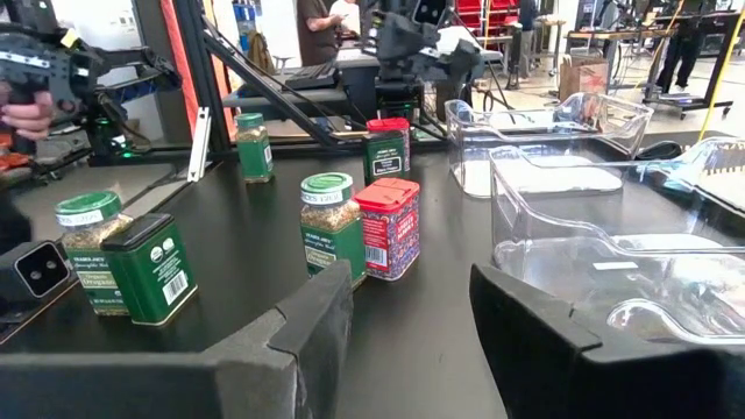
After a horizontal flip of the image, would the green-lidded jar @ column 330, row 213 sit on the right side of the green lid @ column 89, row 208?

no

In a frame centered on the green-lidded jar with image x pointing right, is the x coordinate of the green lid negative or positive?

negative

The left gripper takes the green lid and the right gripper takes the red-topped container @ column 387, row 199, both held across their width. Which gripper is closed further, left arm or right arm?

left arm

